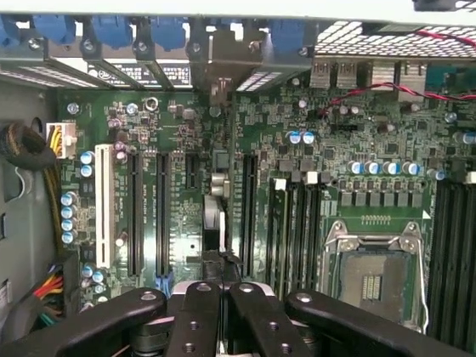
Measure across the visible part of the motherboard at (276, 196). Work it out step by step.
True span ~ 27.8 cm
Edges: (62, 181), (443, 209)
Span in pixels = sqrt((443 - 62)**2 + (209 - 181)**2) = 382 px
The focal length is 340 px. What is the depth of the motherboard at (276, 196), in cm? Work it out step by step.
Depth = focal length * true span / span in pixels = 340 * 27.8 / 382 = 24.7 cm
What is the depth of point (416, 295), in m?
0.25
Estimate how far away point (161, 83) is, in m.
0.20
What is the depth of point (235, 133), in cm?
23.8
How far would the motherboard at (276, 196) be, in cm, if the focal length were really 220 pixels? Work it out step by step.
Depth = focal length * true span / span in pixels = 220 * 27.8 / 382 = 16.0 cm
